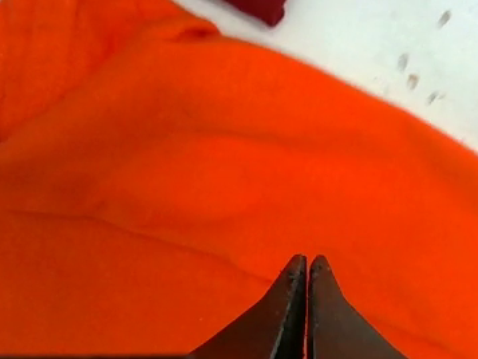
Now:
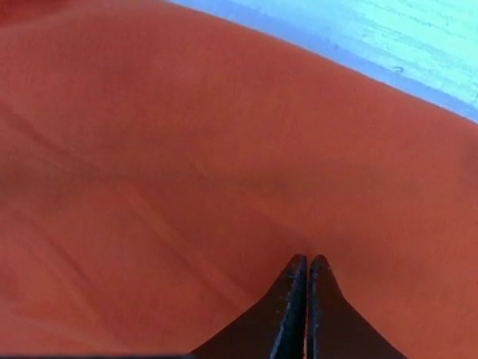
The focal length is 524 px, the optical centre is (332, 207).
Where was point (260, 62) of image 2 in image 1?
[311, 213]
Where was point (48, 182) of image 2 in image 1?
[187, 276]
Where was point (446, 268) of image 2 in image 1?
[402, 328]
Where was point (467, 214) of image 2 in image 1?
[412, 296]
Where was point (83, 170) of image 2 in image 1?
[209, 269]
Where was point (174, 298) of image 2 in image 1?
hidden
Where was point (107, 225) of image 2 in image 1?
[213, 303]
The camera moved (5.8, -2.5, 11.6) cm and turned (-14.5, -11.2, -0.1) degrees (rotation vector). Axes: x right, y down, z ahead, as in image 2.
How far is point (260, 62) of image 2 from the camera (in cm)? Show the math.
Match in image 1: (311, 213)
Lens distortion: small
With the camera's turn undone = (311, 213) rotated by (14.5, 11.2, 0.1) degrees = (416, 77)
Parallax in x = 416 - 260 = 156 px
Pixels from centre = 416 - 332 = 84 px
Depth = (focal length * move right - pixels from centre * move ahead) / parallax = (524 * 5.8 - 84 * 11.6) / 156 = (3039.2 - 974.4) / 156 = 2064.8 / 156 = 13.2 cm
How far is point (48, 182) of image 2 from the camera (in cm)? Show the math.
Match in image 1: (187, 276)
Lens distortion: small
With the camera's turn undone = (187, 276) rotated by (14.5, 11.2, 0.1) degrees = (293, 142)
Parallax in x = 293 - 48 = 245 px
Pixels from centre = 293 - 332 = -39 px
Depth = (focal length * move right - pixels from centre * move ahead) / parallax = (524 * 5.8 - (-39) * 11.6) / 245 = (3039.2 - (-452.4)) / 245 = 3491.6 / 245 = 14.3 cm
